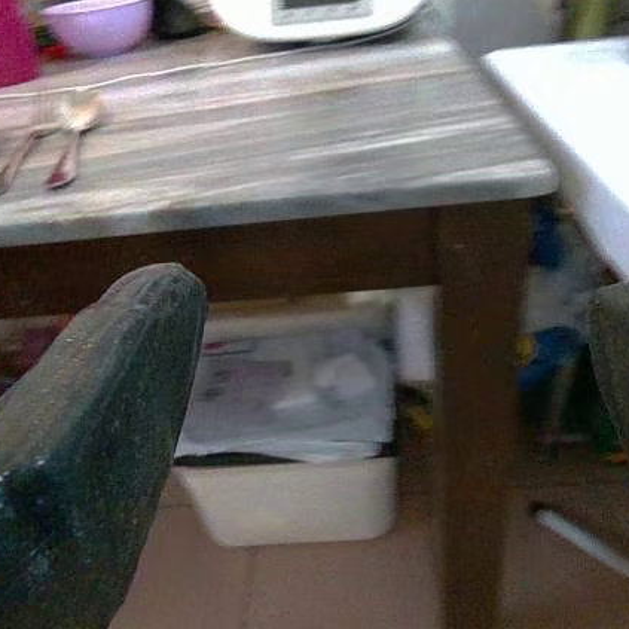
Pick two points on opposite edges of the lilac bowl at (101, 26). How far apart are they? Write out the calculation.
Physical size ~ 12.6 cm
Edge pixels: (56, 34), (150, 19)
Apparent size = sqrt((150 - 56)**2 + (34 - 19)**2) = 95 px
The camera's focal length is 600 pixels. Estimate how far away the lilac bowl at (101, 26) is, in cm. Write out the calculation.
Depth = focal length * physical size / apparent size = 600 * 12.6 / 95 = 79.6 cm
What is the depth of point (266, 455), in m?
0.853
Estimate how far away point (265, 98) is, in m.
0.562
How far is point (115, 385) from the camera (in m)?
0.067
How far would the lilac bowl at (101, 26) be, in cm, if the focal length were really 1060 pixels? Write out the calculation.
Depth = focal length * physical size / apparent size = 1060 * 12.6 / 95 = 140.6 cm
